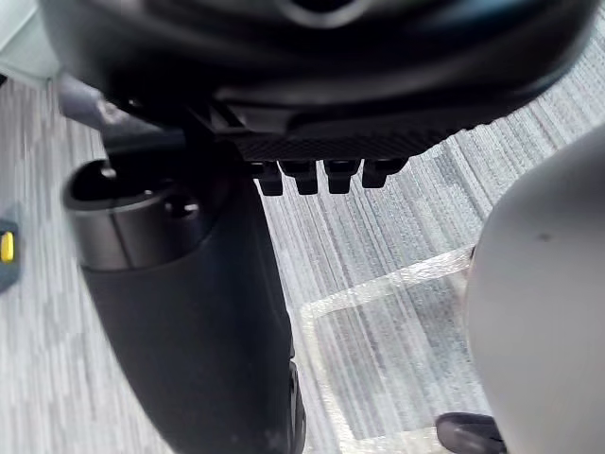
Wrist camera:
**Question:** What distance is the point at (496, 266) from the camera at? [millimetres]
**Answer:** Somewhere near 116 mm.

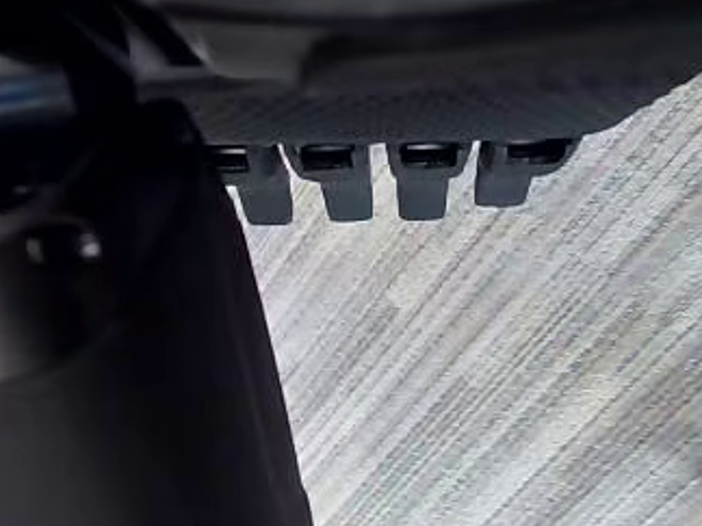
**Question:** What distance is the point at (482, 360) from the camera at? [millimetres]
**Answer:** Somewhere near 574 mm.

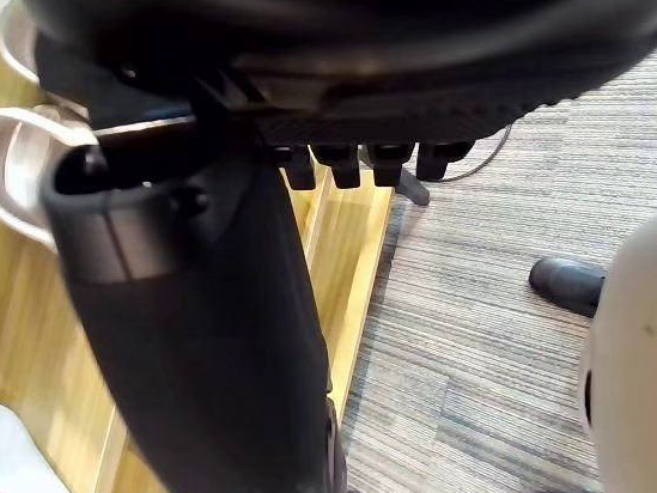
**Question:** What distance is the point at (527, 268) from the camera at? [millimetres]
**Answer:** Somewhere near 516 mm.

